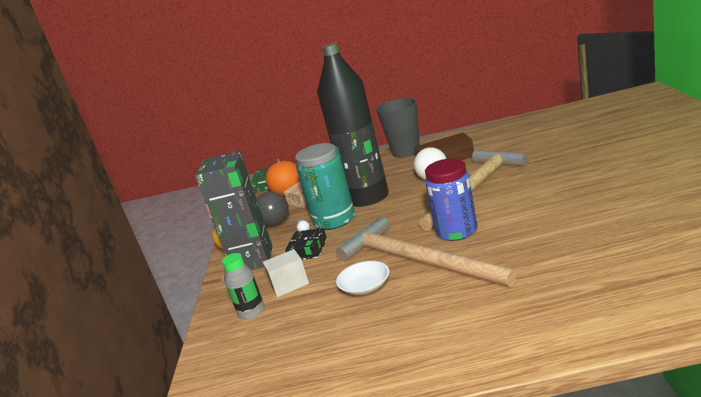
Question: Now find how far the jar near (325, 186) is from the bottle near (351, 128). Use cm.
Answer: 12.2 cm

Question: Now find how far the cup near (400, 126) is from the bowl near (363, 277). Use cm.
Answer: 47.1 cm

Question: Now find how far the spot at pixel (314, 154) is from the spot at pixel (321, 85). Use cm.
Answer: 12.9 cm

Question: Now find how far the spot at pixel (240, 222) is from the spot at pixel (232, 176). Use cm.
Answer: 8.4 cm

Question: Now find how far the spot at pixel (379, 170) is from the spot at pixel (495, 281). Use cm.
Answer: 39.5 cm

